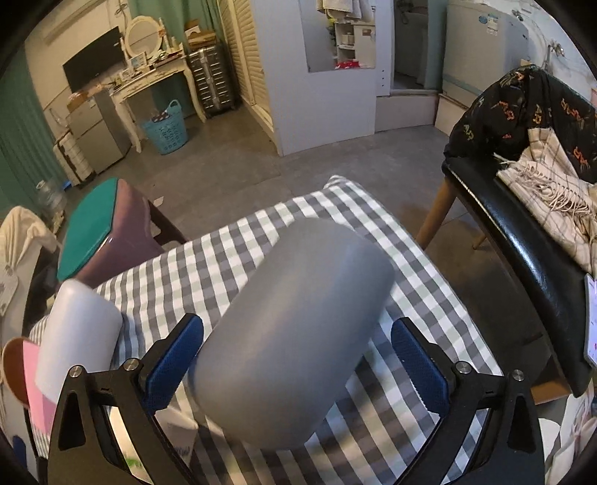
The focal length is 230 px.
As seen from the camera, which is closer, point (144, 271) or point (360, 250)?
point (360, 250)

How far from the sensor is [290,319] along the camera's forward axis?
83mm

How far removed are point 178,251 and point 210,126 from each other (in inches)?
75.65

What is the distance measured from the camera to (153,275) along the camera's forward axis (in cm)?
18.1

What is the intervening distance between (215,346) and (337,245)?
66 millimetres

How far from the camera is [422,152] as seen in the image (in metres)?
1.120

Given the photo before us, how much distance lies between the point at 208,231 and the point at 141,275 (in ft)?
2.607

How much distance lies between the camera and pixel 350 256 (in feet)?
0.307

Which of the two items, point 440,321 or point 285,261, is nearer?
point 285,261

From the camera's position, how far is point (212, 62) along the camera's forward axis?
1.349 meters

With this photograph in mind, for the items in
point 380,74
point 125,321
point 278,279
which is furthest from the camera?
point 380,74

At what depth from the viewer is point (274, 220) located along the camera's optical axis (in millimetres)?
201

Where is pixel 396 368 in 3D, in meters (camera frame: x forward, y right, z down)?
(0.120, 0.060, 0.073)

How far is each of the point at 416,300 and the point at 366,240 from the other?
0.259ft

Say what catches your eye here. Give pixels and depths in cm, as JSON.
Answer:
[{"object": "grey cup", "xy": [295, 339], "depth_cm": 8.0}]

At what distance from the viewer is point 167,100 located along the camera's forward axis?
1.615 m

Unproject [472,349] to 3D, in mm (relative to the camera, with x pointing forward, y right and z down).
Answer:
(115, 121, 69)

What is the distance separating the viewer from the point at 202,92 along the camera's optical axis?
1.541 metres
